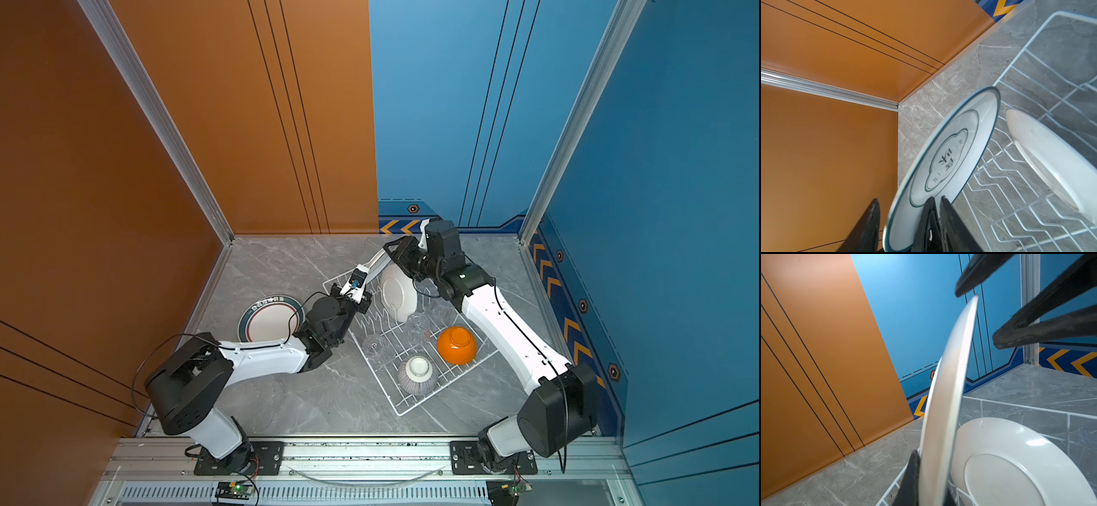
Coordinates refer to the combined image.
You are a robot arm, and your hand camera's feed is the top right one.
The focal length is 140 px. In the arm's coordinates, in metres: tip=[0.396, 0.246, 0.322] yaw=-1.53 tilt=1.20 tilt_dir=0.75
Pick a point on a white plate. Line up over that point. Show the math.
White plate: at (1055, 159)
Where the gripper would land: (907, 205)
Gap right in the picture ≈ 0.038 m
Gap up in the picture ≈ 0.031 m
Picture right, in the arm's axes = (cos(yaw), sin(yaw)) = (cos(-1.53), sin(-1.53)) = (0.041, -0.999)
Picture up, in the arm's axes = (-sin(yaw), cos(yaw)) = (0.999, 0.041)
Move = gap right × picture right + gap up × picture up = 0.038 × (0.041, -0.999) + 0.031 × (0.999, 0.041) = (0.033, -0.037) m
Goal = tip + move = (0.396, 0.246) + (0.033, -0.037) = (0.429, 0.209) m
Distance to move = √(0.033² + (-0.037)²) = 0.050 m
Lined up already (within 0.02 m)? 0.050 ≥ 0.02, so no
